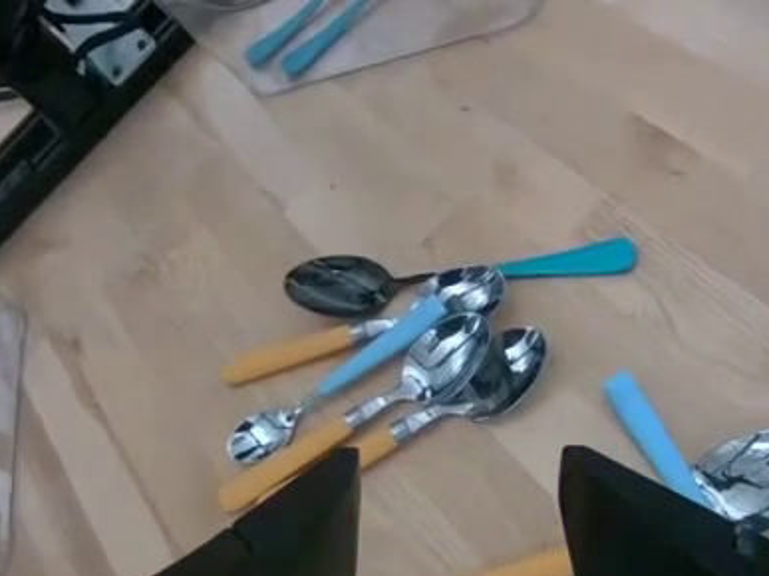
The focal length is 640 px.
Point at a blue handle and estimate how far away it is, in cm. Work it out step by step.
Position in the image: (603, 259)
Edge pixels: (497, 266), (636, 253)
Span in pixels = √((636 − 497)² + (266 − 253)²) = 140 px
Actual span ≈ 7.5 cm
Depth = focal length × actual span ÷ span in pixels = 640 × 7.5 ÷ 140 = 34.3 cm
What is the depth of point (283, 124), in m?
0.47
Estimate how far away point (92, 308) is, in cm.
48.6
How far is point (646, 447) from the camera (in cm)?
30.3
